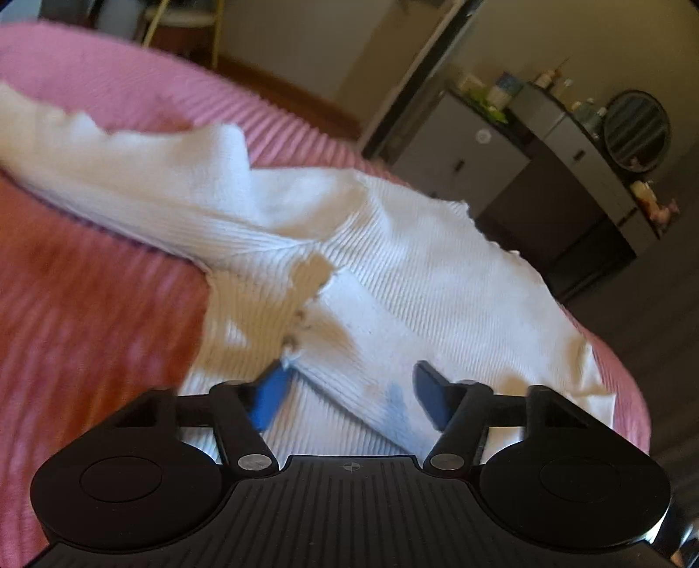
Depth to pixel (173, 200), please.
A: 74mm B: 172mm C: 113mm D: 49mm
B: 172mm
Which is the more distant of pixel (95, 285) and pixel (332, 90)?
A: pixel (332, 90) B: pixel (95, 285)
A: pixel (332, 90)
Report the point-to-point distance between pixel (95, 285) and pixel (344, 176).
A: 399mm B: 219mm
B: 219mm
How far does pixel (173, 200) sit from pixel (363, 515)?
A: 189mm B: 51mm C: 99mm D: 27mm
A: 189mm
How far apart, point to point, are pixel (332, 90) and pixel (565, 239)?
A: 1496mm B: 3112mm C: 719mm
A: 1496mm
